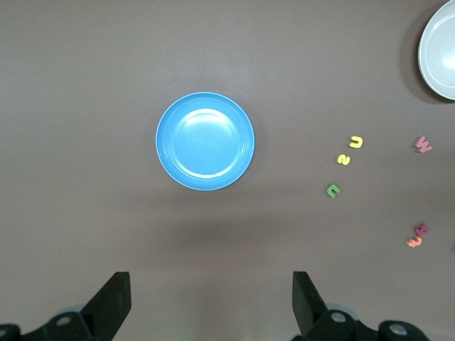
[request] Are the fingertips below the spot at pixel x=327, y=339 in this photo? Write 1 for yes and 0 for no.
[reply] 0
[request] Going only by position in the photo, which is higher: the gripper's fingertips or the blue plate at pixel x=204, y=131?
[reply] the blue plate at pixel x=204, y=131
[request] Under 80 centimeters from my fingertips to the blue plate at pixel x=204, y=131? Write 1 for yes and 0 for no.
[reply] 1
